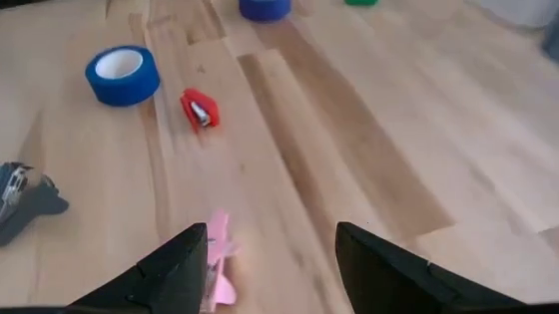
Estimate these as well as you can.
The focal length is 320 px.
Question: Moving straight at a fixed speed, which of the pink stapler remover located at x=217, y=265 or the blue tape roll located at x=123, y=75 would take the camera more seconds to touch?
Answer: the blue tape roll

Question: When rendering a z-buffer whose values increase with distance from the camera, which has the smaller value, the blue tape roll located at x=123, y=75 or the pink stapler remover located at x=217, y=265?
Answer: the pink stapler remover

Question: If the pink stapler remover located at x=217, y=265 were pushed sideways until it fit snugly against the blue tape roll located at x=123, y=75, which way would it travel in the photo, left or right?
Answer: left

Question: Poking the pink stapler remover located at x=217, y=265 so it drifts away from the blue tape roll located at x=123, y=75: left or right side, as the camera sees it?
Answer: left

